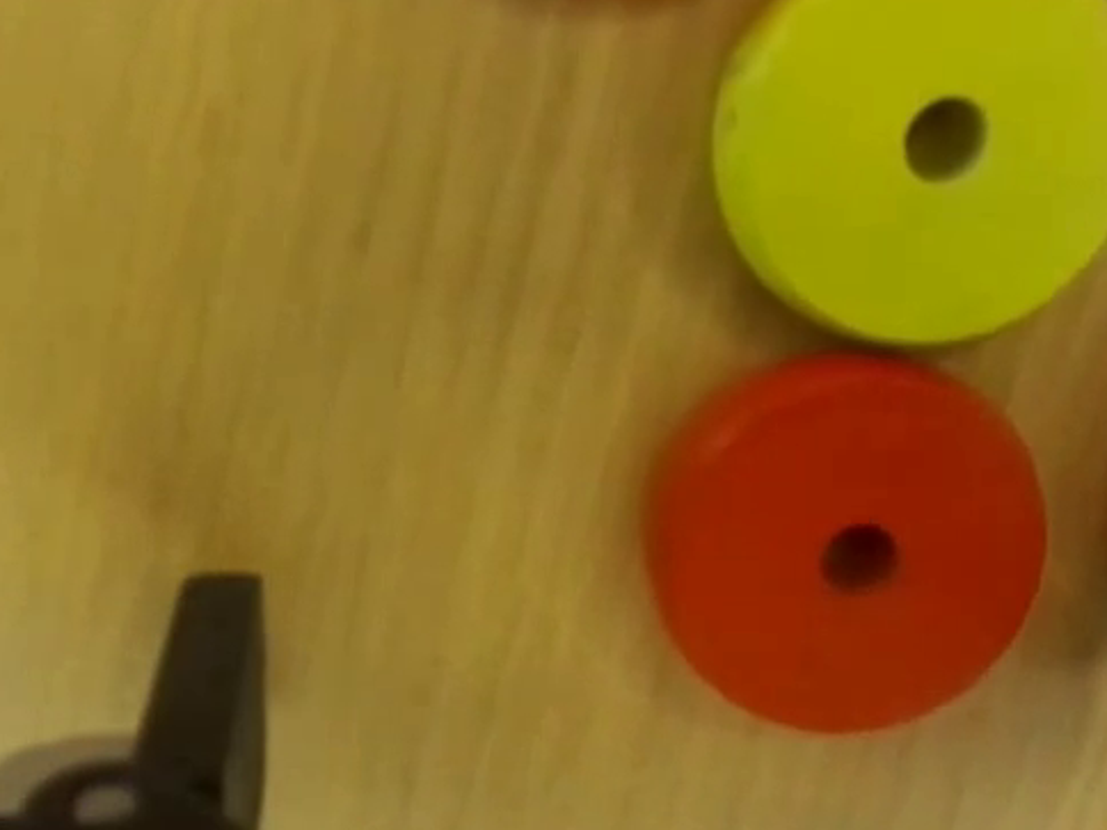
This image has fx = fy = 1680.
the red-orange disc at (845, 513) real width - 3.7 cm
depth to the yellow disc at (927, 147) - 14.7 cm
